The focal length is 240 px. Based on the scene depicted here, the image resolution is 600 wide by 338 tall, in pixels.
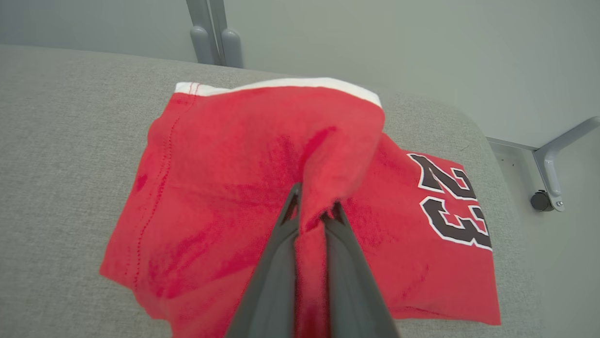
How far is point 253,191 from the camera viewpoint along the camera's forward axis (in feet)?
0.460

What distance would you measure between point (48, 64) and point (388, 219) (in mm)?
403

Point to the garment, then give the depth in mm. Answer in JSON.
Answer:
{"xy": [206, 189], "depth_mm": 145}

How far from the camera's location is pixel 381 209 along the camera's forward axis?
0.191 meters

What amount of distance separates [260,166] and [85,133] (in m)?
0.199

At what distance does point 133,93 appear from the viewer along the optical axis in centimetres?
25.5

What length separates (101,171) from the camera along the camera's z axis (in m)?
0.203

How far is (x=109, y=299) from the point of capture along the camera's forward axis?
0.162 metres

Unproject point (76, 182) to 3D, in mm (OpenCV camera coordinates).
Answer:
(-187, 11, 196)

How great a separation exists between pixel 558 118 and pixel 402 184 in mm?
840

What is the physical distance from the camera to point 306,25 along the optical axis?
50.4cm

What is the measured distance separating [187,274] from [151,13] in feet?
1.919

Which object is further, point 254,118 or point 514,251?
point 514,251

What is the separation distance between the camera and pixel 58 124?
221mm

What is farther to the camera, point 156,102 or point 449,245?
point 156,102

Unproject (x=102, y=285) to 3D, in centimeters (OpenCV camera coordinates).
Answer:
(-14.0, 8.3, 16.5)

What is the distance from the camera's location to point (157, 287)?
132 mm

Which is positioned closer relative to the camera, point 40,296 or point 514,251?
point 40,296
